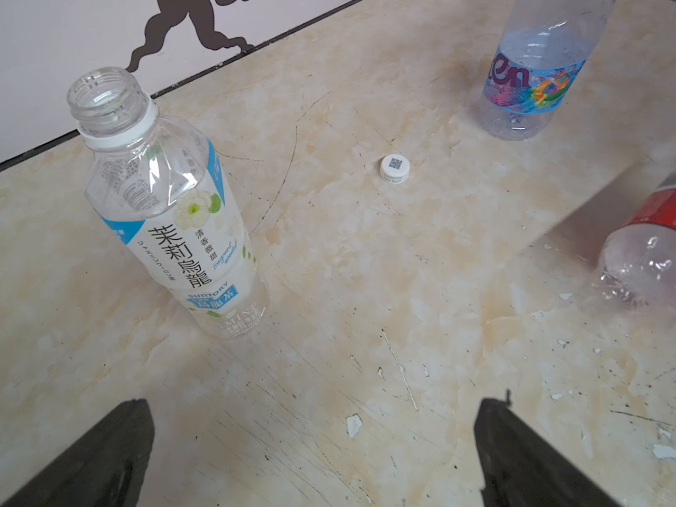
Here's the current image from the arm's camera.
In the left-right direction, the white cap at x=395, y=166 is displaced from the claw by 9.4 cm right.
The alignment correction needed for the bottle at x=160, y=196 in the gripper frame is 6.3 cm left and 2.9 cm up.
